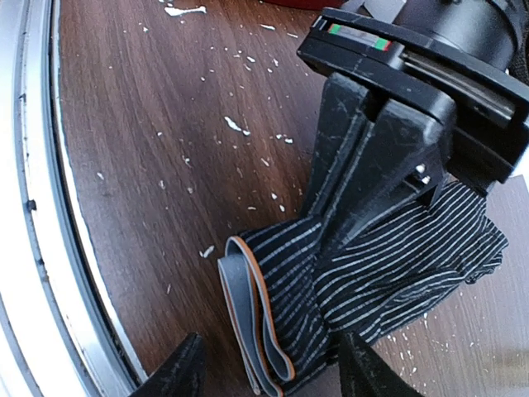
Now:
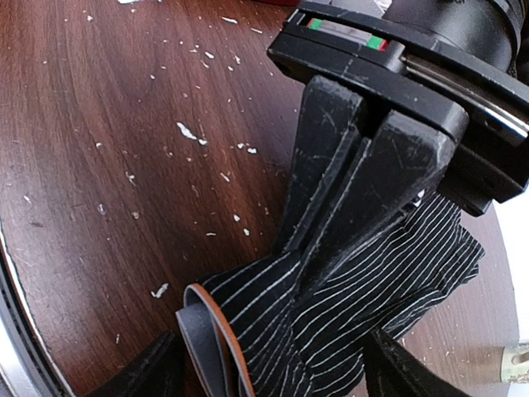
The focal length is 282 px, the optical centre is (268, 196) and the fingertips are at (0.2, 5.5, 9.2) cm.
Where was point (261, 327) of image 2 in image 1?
[283, 271]
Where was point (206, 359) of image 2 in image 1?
[238, 297]
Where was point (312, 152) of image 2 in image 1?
[330, 133]
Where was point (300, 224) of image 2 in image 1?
[321, 192]
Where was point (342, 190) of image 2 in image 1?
[352, 163]
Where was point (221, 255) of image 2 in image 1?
[260, 225]
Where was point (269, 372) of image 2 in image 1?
[288, 315]
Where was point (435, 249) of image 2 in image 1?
[457, 234]
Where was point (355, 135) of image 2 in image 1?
[362, 119]
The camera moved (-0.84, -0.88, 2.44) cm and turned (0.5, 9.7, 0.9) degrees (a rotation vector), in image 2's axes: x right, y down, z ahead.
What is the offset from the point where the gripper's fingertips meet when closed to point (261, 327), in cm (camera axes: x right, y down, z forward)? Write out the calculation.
Match in image 1: (283, 271)
Lens distortion: too large to triangulate
Depth ≈ 7.5 cm
Right of the camera ≈ -0.2 cm
Down from the camera ≈ 3.7 cm
Offset = (right, down, depth) − fingertips = (-0.2, 3.7, 7.5) − (0.2, 5.5, 9.2) = (-0.4, -1.8, -1.7) cm
Between the fingers? no
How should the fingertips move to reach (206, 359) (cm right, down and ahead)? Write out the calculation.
Match in image 1: (238, 297)
Lens distortion: too large to triangulate
Depth ≈ 7.7 cm
Right of the camera ≈ -2.0 cm
Down from the camera ≈ 5.1 cm
Offset = (right, down, depth) − fingertips = (-2.0, 5.1, 7.7) − (0.2, 5.5, 9.2) = (-2.2, -0.4, -1.5) cm
Between the fingers? maybe
